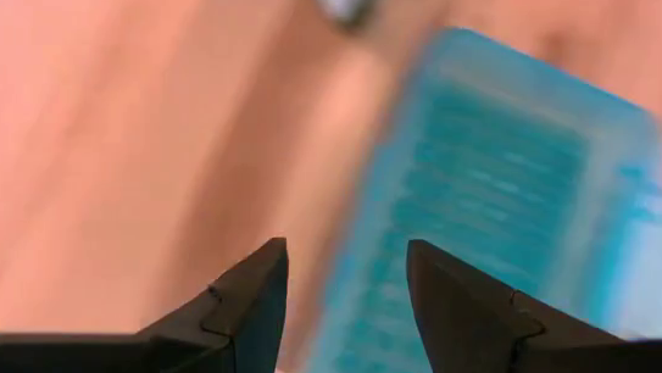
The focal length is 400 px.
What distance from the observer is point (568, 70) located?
246 millimetres

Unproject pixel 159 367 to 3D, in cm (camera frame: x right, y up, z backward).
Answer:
(-1.5, -1.6, -3.4)

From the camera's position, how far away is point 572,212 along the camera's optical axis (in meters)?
0.241

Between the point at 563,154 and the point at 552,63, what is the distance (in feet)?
0.183

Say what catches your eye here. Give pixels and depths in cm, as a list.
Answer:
- teal lid (499, 211): 23.3 cm

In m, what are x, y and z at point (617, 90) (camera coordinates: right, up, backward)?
(0.179, 0.060, -0.251)

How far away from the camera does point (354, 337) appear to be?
0.709 ft

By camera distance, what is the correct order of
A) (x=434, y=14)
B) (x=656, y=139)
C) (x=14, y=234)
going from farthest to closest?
(x=656, y=139)
(x=434, y=14)
(x=14, y=234)

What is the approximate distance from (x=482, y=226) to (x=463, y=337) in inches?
6.60

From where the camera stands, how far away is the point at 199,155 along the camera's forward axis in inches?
8.13

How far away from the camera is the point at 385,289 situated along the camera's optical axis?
0.220 meters

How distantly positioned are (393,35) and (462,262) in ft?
0.568

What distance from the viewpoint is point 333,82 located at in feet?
0.725

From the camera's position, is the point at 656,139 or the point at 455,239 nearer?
the point at 455,239

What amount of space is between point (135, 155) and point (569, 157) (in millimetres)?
250

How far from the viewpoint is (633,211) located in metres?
0.249

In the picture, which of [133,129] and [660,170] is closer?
[133,129]

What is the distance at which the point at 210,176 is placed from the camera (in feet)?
0.679
